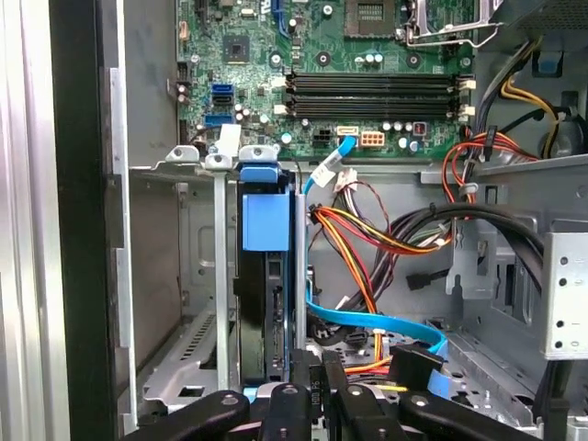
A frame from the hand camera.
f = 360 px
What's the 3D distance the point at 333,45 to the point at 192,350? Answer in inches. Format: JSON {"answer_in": 10.1}
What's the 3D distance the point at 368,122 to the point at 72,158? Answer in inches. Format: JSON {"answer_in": 8.9}
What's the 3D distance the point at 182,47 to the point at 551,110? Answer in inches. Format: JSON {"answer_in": 11.2}
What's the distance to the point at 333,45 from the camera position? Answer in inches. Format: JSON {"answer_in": 11.7}
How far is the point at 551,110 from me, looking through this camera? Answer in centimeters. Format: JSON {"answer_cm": 25.6}
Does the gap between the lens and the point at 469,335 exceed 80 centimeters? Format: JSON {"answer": false}
